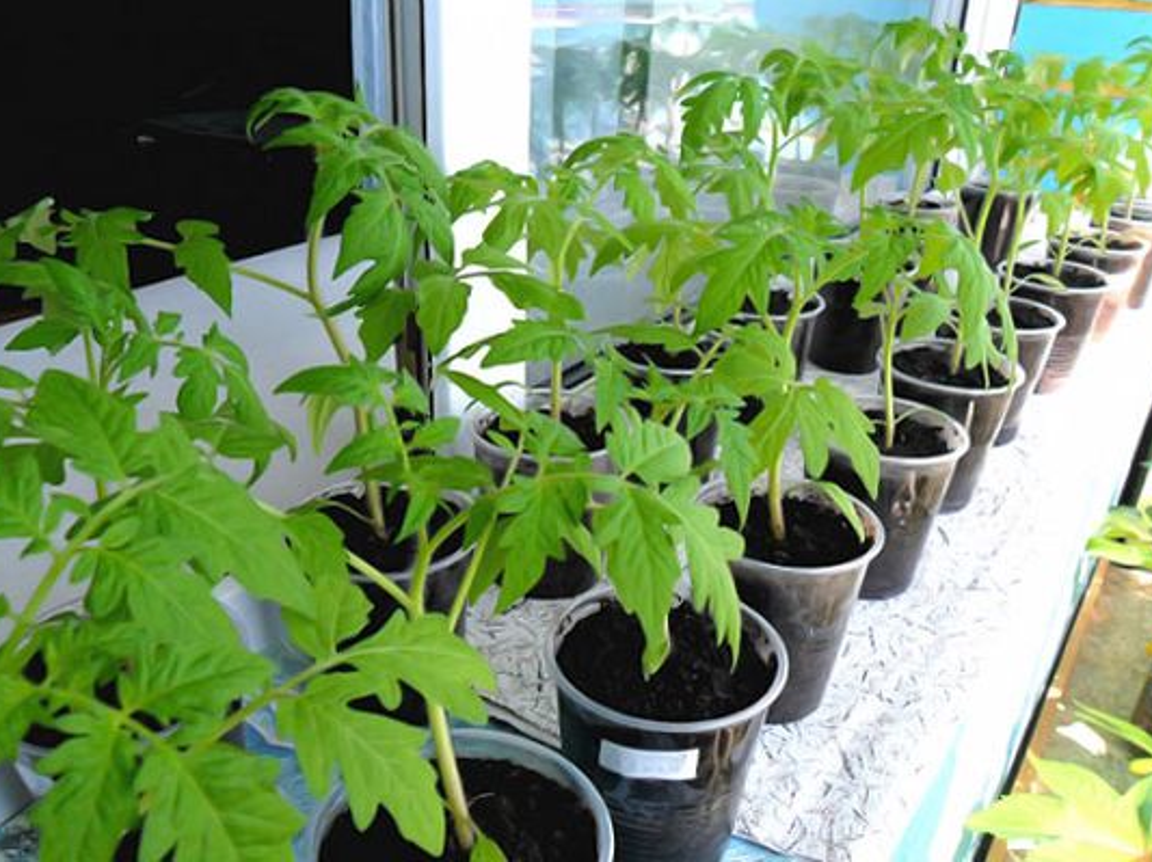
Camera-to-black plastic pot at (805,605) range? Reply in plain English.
Its depth is about 64.6 cm.

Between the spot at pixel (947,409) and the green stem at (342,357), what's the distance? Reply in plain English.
Best guess: 42.9 cm.

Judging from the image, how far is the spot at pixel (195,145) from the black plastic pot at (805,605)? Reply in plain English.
My estimate is 37.4 cm.

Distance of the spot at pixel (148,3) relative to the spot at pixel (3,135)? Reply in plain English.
It's about 9.1 cm.

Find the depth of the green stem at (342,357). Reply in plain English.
That's 59.9 cm.

